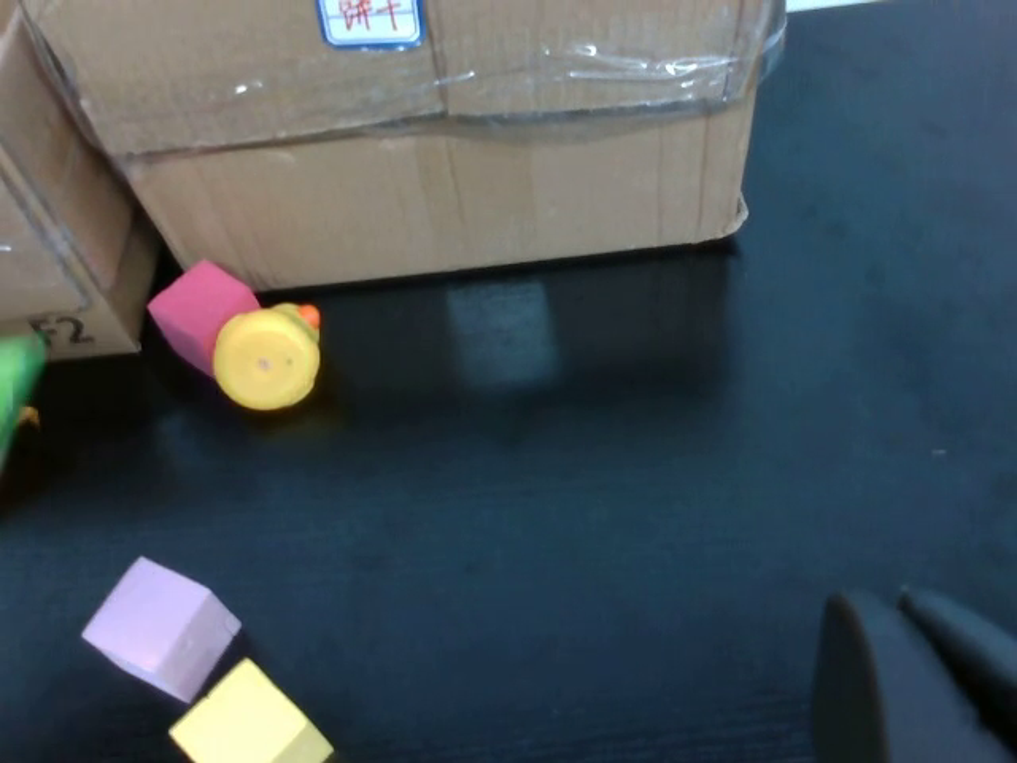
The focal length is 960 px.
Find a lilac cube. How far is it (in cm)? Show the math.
Location: (161, 627)
Opposite edges: (111, 593), (215, 662)
Size in pixels = √((215 − 111)² + (662 − 593)²) = 125 px
Real size ≈ 4.8 cm
Depth = focal length × real size ÷ size in pixels = 960 × 4.8 ÷ 125 = 36.9 cm
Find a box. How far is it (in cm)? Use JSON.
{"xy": [75, 258], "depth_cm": 42.5}
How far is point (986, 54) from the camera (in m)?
0.55
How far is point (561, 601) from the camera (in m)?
0.38
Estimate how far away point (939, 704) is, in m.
0.09
